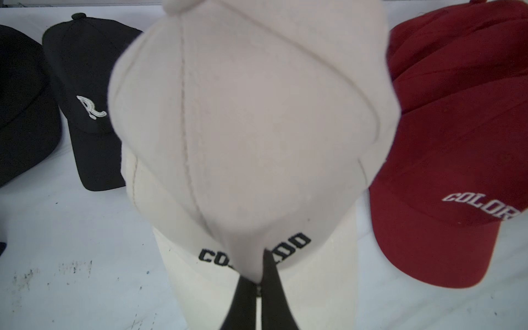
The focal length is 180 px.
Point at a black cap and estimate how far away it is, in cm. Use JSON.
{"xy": [85, 44], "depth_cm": 22.4}
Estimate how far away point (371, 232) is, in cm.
26.2
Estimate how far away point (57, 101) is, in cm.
30.8
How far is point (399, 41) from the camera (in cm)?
24.8
